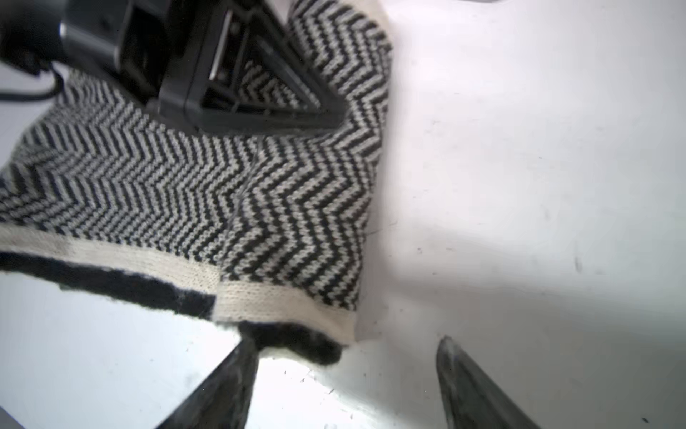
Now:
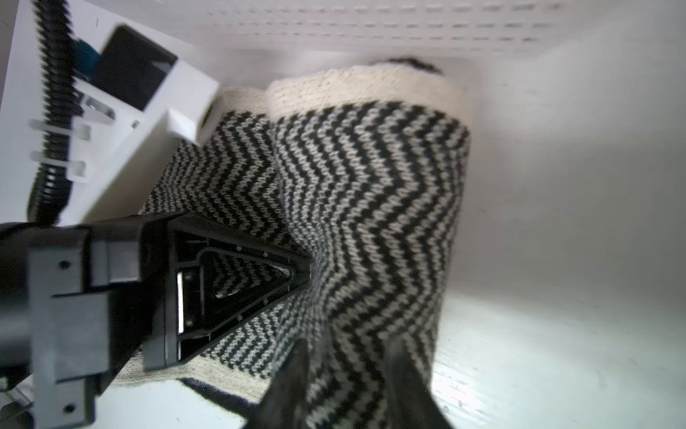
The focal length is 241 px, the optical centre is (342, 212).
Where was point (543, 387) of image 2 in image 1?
[506, 223]
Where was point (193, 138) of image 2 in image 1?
out of view
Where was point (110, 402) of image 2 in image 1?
[24, 295]
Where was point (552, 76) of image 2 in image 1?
[506, 14]
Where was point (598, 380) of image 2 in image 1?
[547, 213]
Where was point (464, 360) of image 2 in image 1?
[441, 206]
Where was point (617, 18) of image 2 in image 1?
out of view
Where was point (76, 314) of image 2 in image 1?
out of view
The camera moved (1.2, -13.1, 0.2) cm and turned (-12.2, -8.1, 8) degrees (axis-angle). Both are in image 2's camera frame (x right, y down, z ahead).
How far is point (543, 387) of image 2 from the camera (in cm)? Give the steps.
Same point in image 1: (506, 223)
Lens distortion: small, but non-square pixels can throw off triangulation
Depth by eye ≈ 13.2 cm
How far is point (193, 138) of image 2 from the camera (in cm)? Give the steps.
Same point in image 1: out of view, so can't triangulate
Depth by eye ≈ 11.9 cm
